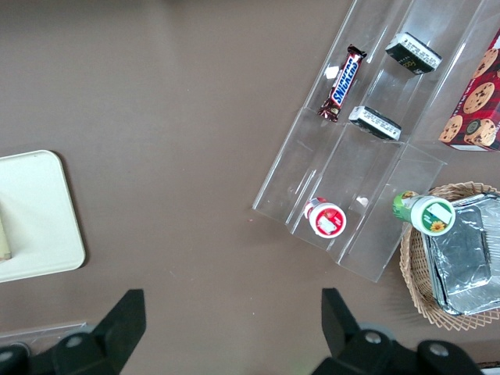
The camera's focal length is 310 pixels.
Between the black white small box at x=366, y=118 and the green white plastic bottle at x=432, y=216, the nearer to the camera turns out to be the green white plastic bottle.
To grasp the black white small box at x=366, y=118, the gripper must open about 0.03 meters.
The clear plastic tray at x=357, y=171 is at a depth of 0.62 meters.
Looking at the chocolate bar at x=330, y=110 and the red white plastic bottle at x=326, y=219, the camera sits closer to the red white plastic bottle.
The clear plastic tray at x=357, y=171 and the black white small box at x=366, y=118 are 0.16 meters apart.
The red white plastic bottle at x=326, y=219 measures 0.04 meters across.
